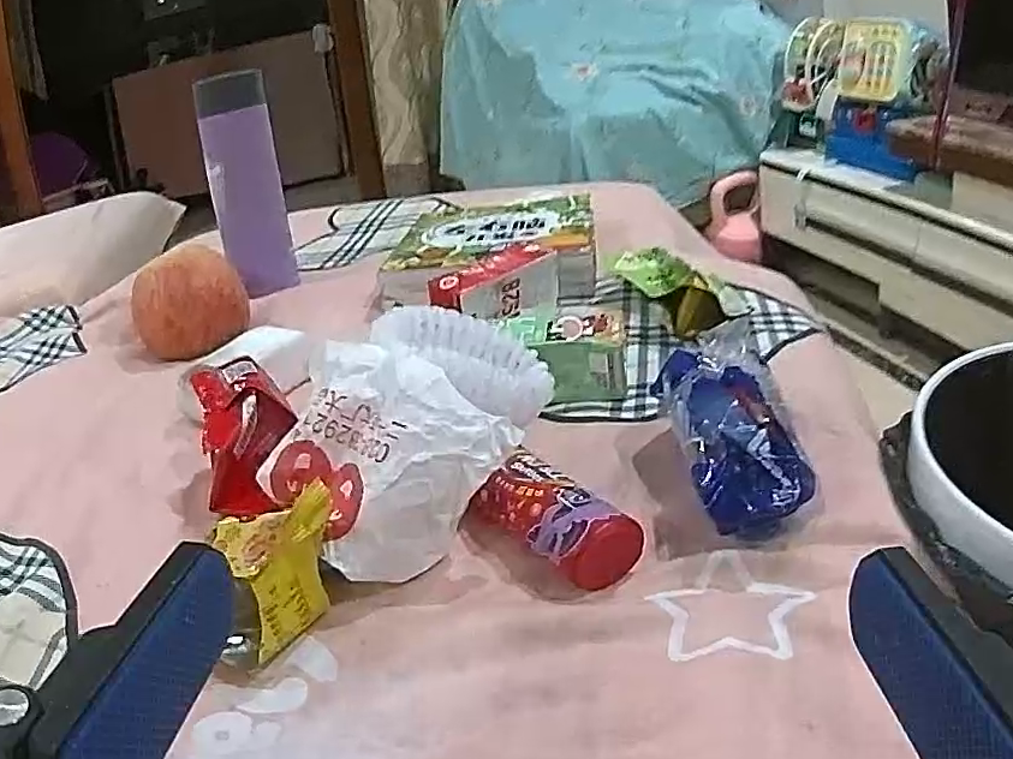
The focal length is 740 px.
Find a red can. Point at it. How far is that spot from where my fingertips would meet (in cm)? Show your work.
Where the fingertips would meet: pixel (542, 540), depth ≈ 12.9 cm
Red can: pixel (559, 521), depth ≈ 26.1 cm
Ahead = object depth - fingertip depth = 26.1 - 12.9 = 13.2 cm
Right of the fingertips ≈ 0.7 cm
Down from the fingertips ≈ 3.0 cm
Distance = sqrt(ahead^2 + right^2 + down^2) = sqrt(13.2^2 + 0.7^2 + 3.0^2) = 13.6 cm
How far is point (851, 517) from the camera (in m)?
0.265
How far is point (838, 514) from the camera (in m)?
0.269
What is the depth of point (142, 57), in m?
3.273
